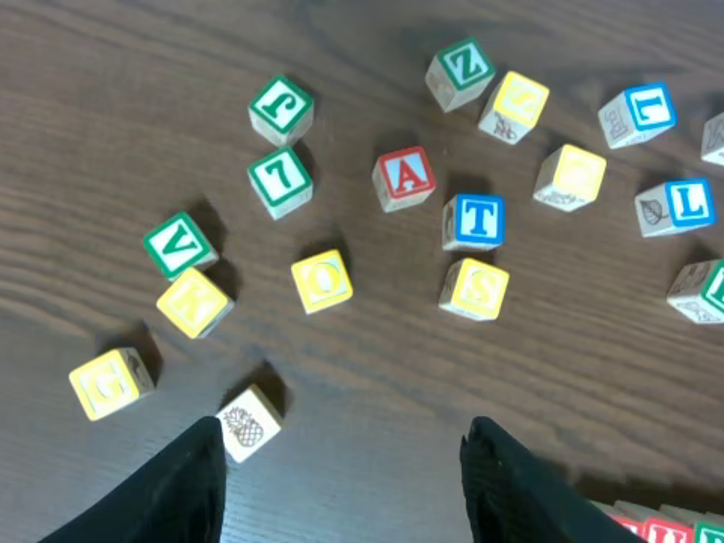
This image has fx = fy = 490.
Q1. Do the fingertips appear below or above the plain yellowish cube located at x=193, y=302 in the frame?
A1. below

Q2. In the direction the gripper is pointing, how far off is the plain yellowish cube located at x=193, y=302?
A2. 17.3 centimetres

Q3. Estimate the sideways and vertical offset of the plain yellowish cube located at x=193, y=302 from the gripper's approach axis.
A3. 8.3 centimetres left and 6.7 centimetres down

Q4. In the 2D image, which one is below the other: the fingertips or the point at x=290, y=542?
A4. the point at x=290, y=542

